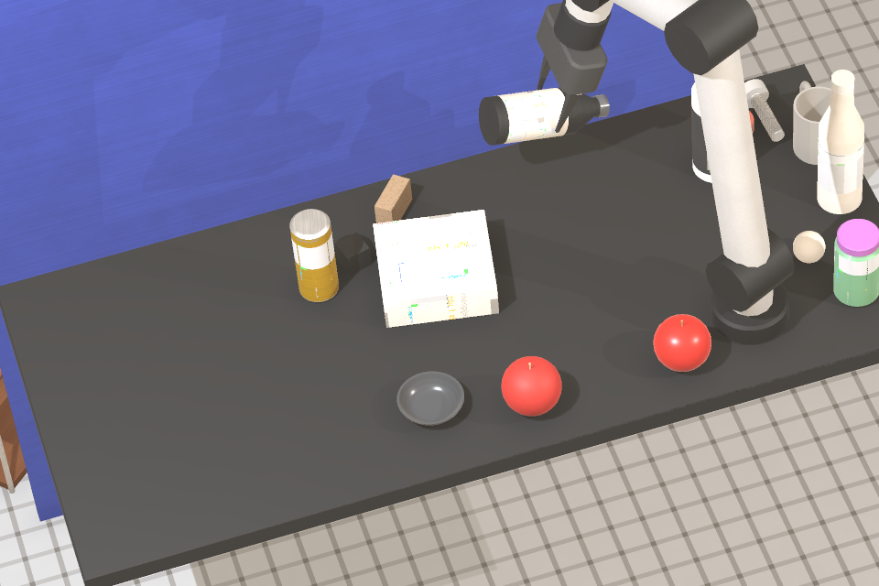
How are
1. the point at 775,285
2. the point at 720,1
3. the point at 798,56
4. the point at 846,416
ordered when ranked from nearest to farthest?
the point at 720,1 → the point at 775,285 → the point at 846,416 → the point at 798,56

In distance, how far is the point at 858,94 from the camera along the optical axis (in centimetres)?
605.3

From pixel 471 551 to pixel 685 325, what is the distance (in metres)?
1.066

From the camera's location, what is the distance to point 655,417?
14.810 ft

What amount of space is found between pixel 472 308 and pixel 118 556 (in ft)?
1.897

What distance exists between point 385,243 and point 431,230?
6.4 centimetres

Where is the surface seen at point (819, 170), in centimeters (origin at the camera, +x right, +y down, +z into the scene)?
(50.3, -16.2, 467.5)

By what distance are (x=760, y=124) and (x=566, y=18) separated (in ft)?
1.350

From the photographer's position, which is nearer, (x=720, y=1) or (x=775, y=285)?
(x=720, y=1)

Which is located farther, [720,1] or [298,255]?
[298,255]

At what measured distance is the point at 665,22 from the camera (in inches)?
169.72

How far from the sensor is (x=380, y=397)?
14.953ft

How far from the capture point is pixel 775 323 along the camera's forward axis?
4.554m

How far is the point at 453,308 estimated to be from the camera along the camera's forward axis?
4.617 meters

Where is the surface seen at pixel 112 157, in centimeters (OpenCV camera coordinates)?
(-46.6, -19.4, 502.7)

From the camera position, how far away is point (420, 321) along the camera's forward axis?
463.1 cm

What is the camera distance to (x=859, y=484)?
5513 mm
